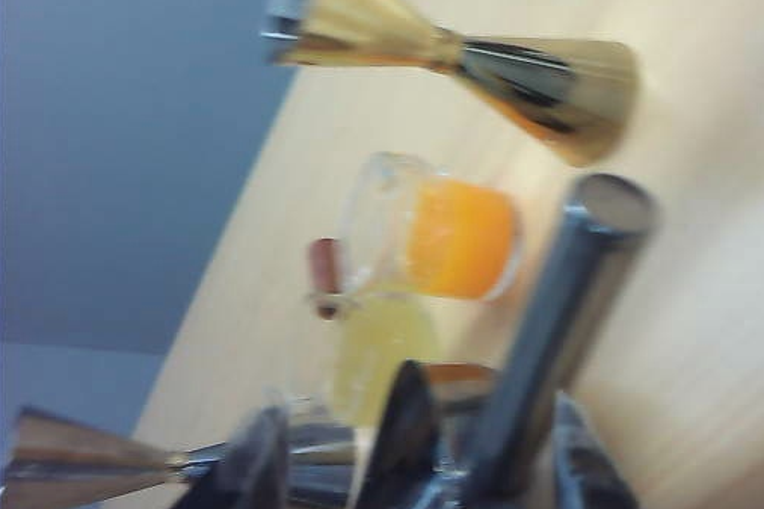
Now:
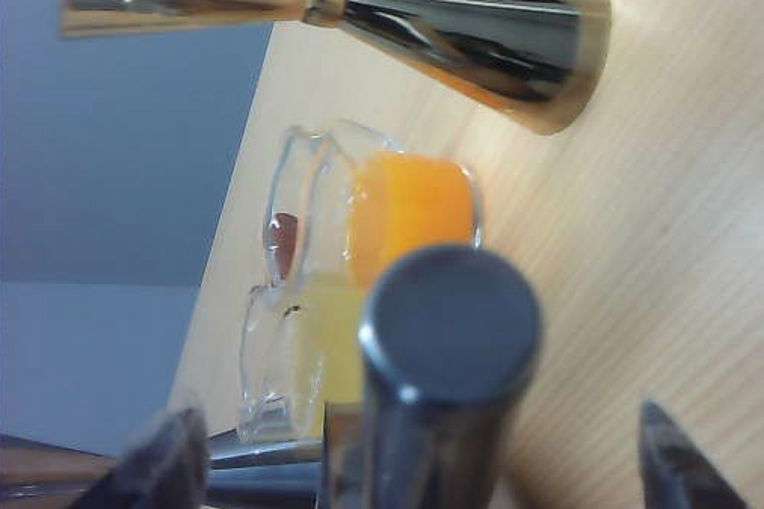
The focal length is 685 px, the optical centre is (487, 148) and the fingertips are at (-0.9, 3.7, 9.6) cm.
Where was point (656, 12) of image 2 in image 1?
[675, 80]
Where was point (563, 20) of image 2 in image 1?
[605, 82]
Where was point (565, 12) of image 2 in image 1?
[605, 77]
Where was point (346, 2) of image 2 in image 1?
[457, 56]
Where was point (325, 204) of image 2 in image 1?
[392, 222]
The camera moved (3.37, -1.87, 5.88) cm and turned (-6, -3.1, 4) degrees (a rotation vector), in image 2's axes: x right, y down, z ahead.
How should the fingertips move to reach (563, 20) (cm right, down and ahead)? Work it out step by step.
In image 1: (605, 82)
Lens distortion: small
Corrected for the turn = (605, 82) rotated by (6, 3.1, -4) degrees = (638, -2)
Disparity in x = 638 - 563 = 75 px
Pixels from centre = 638 - 487 = 151 px
Depth = (focal length * move right - pixels from centre * move ahead) / disparity = (685 * 3.37 - 151 * 5.88) / 75 = (2308.45 - 887.88) / 75 = 1420.57 / 75 = 18.9 cm
Right of the camera = (x - centre x) * depth / focal length = (563 - 487) * 18.9 / 685 = 2.1 cm
Down from the camera = (y - centre y) * depth / focal length = (20 - 148) * 18.9 / 685 = -3.5 cm
From the fingertips = (right, down, depth) - fingertips = (2.1, -3.5, 18.9) - (-0.9, 3.7, 9.6) = (3.0, -7.2, 9.3) cm
Would closing now pinch that exact spot? no
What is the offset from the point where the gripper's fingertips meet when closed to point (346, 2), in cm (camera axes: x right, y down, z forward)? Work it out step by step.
In image 1: (457, 56)
Lens distortion: small
Corrected for the turn = (457, 56) rotated by (6, 3.1, -4) degrees = (485, -17)
Disparity in x = 485 - 346 = 139 px
Pixels from centre = 485 - 487 = -2 px
Depth = (focal length * move right - pixels from centre * move ahead) / disparity = (685 * 3.37 - (-2) * 5.88) / 139 = (2308.45 - (-11.76)) / 139 = 2320.21 / 139 = 16.7 cm
Right of the camera = (x - centre x) * depth / focal length = (346 - 487) * 16.7 / 685 = -3.4 cm
Down from the camera = (y - centre y) * depth / focal length = (2 - 148) * 16.7 / 685 = -3.6 cm
From the fingertips = (right, down, depth) - fingertips = (-3.4, -3.6, 16.7) - (-0.9, 3.7, 9.6) = (-2.5, -7.3, 7.1) cm
Would closing now pinch that exact spot? no
